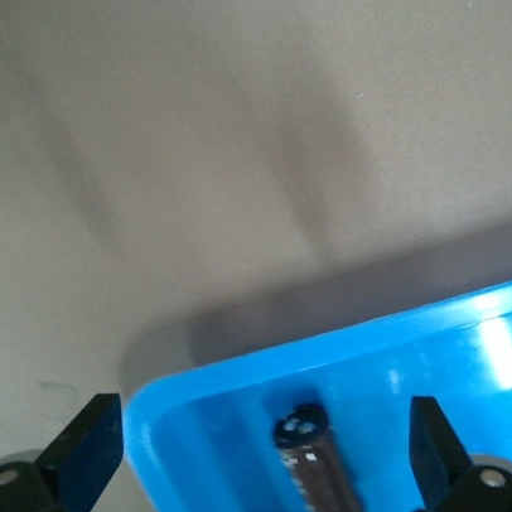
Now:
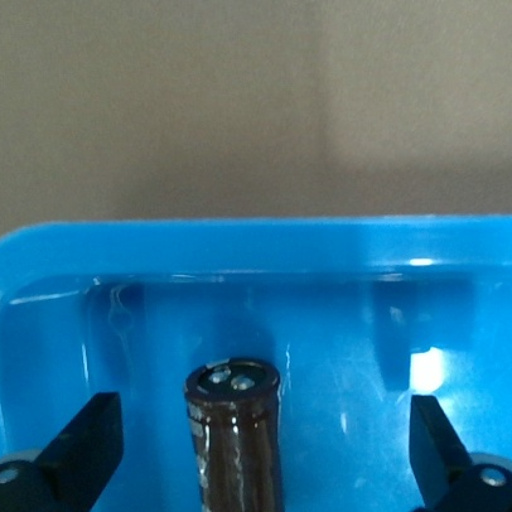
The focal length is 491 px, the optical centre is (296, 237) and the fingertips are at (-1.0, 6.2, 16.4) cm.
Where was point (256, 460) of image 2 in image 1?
[329, 471]
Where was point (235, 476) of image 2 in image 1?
[319, 484]
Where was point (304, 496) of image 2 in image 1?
[370, 473]
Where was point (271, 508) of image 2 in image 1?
[348, 494]
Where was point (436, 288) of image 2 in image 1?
[436, 340]
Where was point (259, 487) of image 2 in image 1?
[336, 486]
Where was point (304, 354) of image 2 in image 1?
[344, 391]
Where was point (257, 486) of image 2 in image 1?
[335, 485]
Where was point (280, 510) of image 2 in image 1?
[355, 489]
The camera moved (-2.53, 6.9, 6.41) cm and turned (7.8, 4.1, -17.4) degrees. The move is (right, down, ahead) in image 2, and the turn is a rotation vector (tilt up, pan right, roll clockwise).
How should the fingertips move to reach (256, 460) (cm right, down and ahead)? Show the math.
Same point in image 1: (329, 471)
Lens distortion: small
Corrected for the turn = (329, 471) rotated by (-7.8, -4.1, 17.4) degrees = (208, 553)
Disparity in y = 553 - 460 = 93 px
Pixels from centre = 553 - 237 = 316 px
Depth = (focal length × move down - pixels from centre × move ahead) / disparity = (491 × 6.9 - 316 × 6.41) / 93 = (3387.9 - 2025.56) / 93 = 1362.34 / 93 = 14.6 cm
Right of the camera = (x - centre x) × depth / focal length = (256 - 296) × 14.6 / 491 = -1.2 cm
Down from the camera = (y - centre y) × depth / focal length = (460 - 237) × 14.6 / 491 = 6.6 cm
Offset = (right, down, depth) - fingertips = (-1.2, 6.6, 14.6) - (-1.0, 6.2, 16.4) = (-0.2, 0.4, -1.8) cm
Between the fingers? yes
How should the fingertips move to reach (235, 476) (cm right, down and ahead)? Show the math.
Same point in image 1: (319, 484)
Lens distortion: small
Corrected for the turn = (319, 484) rotated by (-7.8, -4.1, 17.4) degrees = (193, 565)
Disparity in y = 565 - 476 = 89 px
Pixels from centre = 565 - 237 = 328 px
Depth = (focal length × move down - pixels from centre × move ahead) / disparity = (491 × 6.9 - 328 × 6.41) / 89 = (3387.9 - 2102.48) / 89 = 1285.42 / 89 = 14.4 cm
Right of the camera = (x - centre x) × depth / focal length = (235 - 296) × 14.4 / 491 = -1.8 cm
Down from the camera = (y - centre y) × depth / focal length = (476 - 237) × 14.4 / 491 = 7.0 cm
Offset = (right, down, depth) - fingertips = (-1.8, 7.0, 14.4) - (-1.0, 6.2, 16.4) = (-0.8, 0.8, -2.0) cm
Between the fingers? yes
